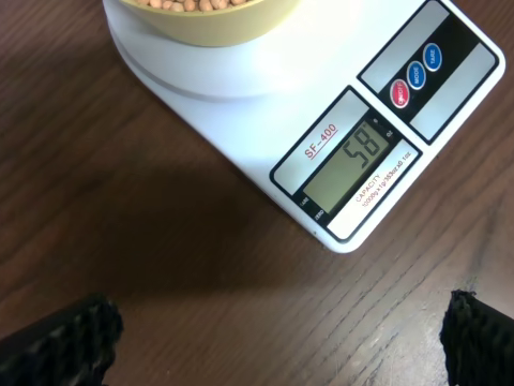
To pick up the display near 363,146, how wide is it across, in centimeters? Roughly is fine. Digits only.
2
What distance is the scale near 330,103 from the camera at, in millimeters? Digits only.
188
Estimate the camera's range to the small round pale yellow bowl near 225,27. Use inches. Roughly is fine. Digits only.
6
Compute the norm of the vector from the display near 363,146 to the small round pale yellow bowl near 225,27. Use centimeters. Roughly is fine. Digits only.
9
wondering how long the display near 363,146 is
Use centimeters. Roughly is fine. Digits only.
5
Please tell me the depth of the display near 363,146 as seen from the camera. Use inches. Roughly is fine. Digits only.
7
